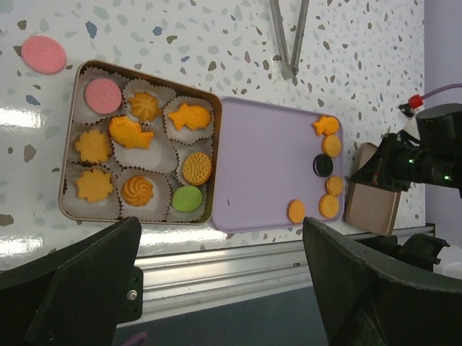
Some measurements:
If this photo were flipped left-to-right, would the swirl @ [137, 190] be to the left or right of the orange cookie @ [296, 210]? right
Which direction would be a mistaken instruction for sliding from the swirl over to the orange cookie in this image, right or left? left
